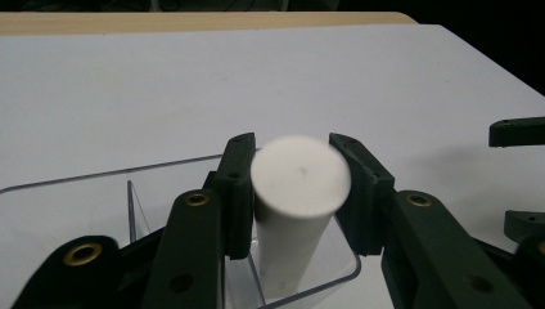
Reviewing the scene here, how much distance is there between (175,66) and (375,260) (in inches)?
11.11

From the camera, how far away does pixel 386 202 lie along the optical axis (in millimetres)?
79

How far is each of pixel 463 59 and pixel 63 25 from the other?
59.7 centimetres

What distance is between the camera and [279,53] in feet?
1.22

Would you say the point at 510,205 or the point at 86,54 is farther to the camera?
the point at 86,54

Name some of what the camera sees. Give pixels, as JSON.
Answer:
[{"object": "white plastic cylinder", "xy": [297, 205]}, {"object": "clear plastic box", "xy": [160, 169]}]

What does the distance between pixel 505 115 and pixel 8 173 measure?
546mm

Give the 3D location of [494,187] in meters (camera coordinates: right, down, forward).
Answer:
(0.229, 0.034, 0.286)

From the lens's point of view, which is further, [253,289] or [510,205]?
[510,205]

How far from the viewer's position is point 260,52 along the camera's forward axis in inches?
14.41

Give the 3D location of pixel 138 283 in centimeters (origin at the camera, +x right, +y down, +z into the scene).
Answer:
(-3.0, 2.9, 6.3)

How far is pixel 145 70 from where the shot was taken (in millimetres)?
303

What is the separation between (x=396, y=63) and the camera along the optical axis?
41.2 centimetres

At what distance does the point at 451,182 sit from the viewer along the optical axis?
28.0cm

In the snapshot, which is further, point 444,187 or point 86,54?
point 86,54

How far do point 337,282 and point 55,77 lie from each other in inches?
12.43

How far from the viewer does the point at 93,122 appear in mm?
246

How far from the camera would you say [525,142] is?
0.766ft
